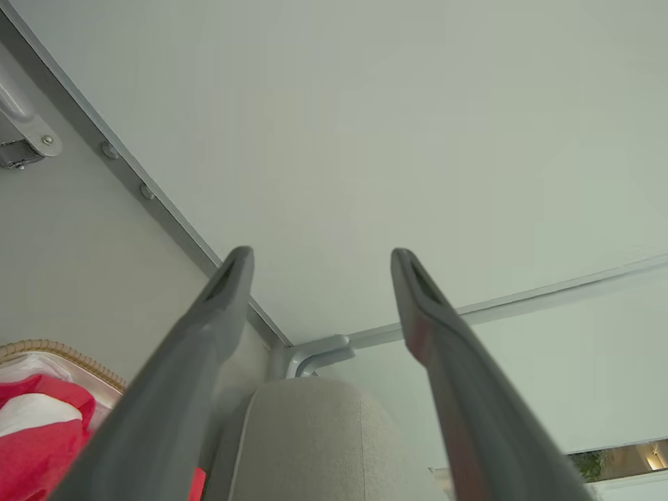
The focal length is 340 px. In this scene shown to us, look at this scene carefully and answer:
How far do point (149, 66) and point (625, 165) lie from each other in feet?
2.681

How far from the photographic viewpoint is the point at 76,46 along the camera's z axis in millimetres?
473

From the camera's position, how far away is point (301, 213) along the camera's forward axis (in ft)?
2.216

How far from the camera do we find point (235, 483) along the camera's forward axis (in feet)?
1.790

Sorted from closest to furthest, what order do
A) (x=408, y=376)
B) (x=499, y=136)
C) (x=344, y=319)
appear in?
(x=499, y=136) < (x=344, y=319) < (x=408, y=376)

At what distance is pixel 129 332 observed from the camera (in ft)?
1.886

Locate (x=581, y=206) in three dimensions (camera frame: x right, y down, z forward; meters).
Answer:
(0.472, -0.085, 0.659)

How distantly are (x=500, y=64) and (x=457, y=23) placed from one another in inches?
3.57

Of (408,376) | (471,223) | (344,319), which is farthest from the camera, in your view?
(408,376)

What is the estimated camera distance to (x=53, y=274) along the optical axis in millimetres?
479

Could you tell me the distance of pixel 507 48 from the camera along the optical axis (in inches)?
18.89

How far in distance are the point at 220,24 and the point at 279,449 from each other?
0.668 m

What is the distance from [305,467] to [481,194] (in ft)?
1.836

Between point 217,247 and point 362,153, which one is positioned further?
point 217,247

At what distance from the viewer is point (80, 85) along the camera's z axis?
20.10 inches

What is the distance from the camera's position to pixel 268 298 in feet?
2.762

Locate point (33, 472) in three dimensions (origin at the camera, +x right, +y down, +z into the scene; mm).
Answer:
(-272, 204, 281)

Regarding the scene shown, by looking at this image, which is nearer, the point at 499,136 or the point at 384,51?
the point at 384,51

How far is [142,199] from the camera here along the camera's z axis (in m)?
0.691

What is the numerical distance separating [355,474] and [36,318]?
0.519m

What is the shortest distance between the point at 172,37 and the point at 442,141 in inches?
17.88

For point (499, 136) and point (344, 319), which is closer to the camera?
point (499, 136)

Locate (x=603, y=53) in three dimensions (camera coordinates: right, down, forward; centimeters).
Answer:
(38.8, -28.2, 47.9)
